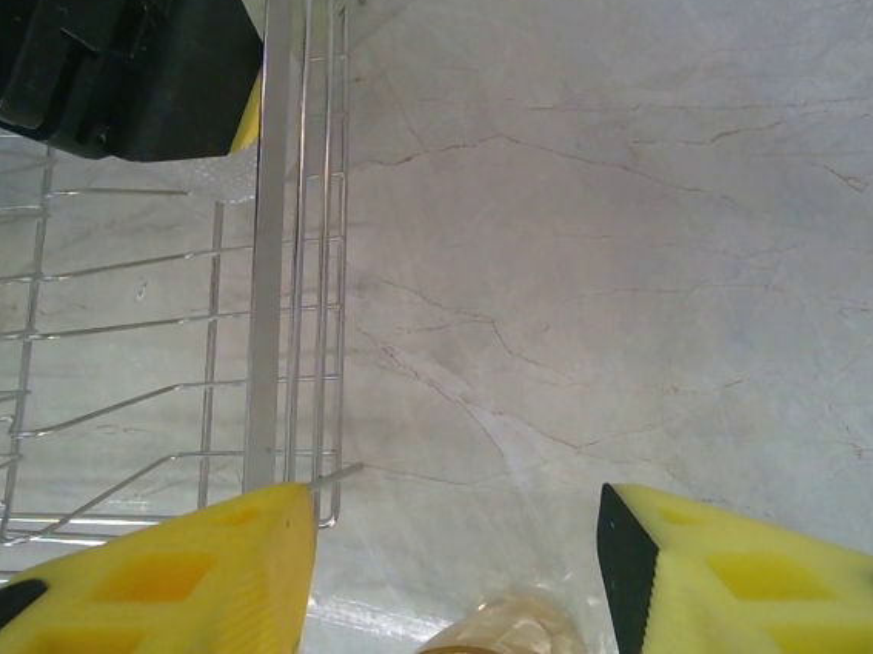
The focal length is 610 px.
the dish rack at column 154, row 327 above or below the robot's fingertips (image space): above
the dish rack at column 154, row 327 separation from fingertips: 0.27 metres
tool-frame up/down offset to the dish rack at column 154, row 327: down 0.08 metres
